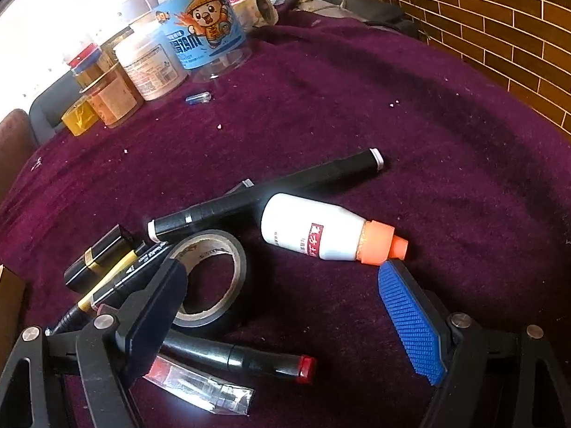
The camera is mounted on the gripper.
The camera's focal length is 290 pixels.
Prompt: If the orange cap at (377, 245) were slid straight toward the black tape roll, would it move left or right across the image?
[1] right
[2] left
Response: 2

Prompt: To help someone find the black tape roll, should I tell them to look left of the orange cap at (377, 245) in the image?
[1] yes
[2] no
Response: 1

